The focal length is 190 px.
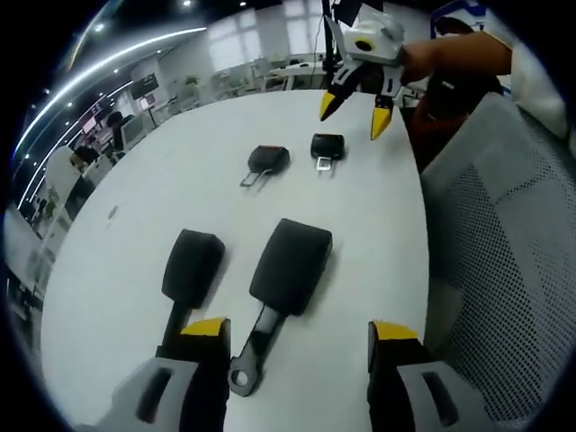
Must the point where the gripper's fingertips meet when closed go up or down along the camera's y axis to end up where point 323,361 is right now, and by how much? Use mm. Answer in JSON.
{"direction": "down", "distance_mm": 47}

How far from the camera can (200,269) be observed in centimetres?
16.2

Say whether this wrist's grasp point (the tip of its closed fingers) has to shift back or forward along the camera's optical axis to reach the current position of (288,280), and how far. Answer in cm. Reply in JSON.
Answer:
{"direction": "forward", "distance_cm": 2.8}

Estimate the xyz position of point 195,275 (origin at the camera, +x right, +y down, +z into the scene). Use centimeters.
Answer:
(-9.4, 4.4, 15.8)

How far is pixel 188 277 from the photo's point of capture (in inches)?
6.10

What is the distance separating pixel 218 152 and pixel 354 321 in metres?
0.357

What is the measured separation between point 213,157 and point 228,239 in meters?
0.207

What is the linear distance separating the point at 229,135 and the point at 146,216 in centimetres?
24.8

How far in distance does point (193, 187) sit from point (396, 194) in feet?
0.990

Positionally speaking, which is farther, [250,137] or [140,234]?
[250,137]

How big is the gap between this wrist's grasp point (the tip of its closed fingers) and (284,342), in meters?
0.043

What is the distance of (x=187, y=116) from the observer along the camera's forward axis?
0.596 m

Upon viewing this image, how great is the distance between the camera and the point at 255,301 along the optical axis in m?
0.160

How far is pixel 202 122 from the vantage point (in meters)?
0.483

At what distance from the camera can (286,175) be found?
0.259m

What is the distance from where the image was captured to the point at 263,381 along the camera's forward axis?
116mm

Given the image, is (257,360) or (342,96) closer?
(257,360)

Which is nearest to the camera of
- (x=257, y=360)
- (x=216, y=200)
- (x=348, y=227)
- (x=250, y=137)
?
(x=257, y=360)

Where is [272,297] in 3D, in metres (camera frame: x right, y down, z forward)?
(-0.018, 0.053, 0.140)

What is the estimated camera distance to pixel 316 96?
48.8 centimetres

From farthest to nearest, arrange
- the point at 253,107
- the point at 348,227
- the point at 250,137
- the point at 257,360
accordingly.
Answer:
the point at 253,107 > the point at 250,137 > the point at 348,227 > the point at 257,360

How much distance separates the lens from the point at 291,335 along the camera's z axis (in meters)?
0.140

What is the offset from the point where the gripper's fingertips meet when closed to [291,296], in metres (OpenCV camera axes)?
(-0.007, -0.007, 0.023)

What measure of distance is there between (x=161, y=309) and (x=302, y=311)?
0.156m

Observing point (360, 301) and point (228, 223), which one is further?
point (228, 223)

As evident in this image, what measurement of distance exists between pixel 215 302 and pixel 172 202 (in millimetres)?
192

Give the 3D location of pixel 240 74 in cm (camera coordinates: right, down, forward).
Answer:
(-99.5, -280.9, 250.9)
